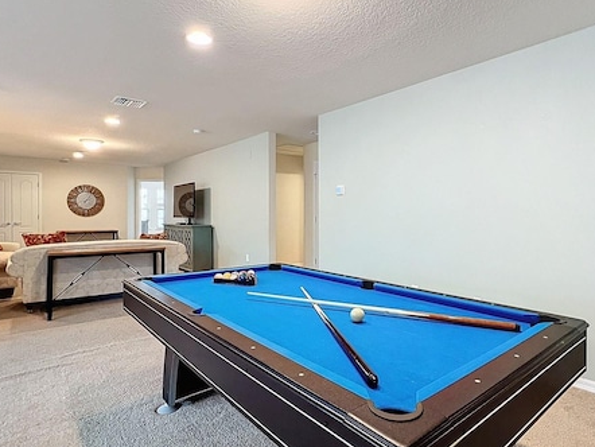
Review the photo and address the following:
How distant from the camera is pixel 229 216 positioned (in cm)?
639

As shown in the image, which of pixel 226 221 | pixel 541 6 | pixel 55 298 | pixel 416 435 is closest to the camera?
pixel 416 435

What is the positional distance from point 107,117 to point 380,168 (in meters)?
3.45

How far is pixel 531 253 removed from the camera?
2506mm

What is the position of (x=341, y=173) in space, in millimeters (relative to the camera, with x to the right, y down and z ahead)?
(526, -598, 4188)

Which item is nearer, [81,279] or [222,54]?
[222,54]

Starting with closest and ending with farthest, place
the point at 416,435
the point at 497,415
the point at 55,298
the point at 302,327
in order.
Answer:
the point at 416,435 < the point at 497,415 < the point at 302,327 < the point at 55,298

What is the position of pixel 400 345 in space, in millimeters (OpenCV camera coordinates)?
(357, 413, 1238)

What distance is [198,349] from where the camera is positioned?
4.62ft

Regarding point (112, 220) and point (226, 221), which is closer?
point (226, 221)

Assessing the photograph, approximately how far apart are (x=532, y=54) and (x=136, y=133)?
5.20 m

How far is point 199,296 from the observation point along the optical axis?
1.97 metres

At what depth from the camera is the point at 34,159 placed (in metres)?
8.26

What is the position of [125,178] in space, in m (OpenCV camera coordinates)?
(-4.22, -1.15, 9.39)

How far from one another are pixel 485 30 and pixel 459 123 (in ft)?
2.68

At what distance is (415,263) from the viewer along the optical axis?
3.32 m

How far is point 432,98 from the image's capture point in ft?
10.3

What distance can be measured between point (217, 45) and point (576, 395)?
10.9 ft

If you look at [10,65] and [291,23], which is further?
[10,65]

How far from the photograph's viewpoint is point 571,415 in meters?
1.99

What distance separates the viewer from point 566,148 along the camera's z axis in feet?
7.57

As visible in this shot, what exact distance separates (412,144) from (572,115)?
1.30m

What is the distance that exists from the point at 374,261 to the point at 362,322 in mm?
2318
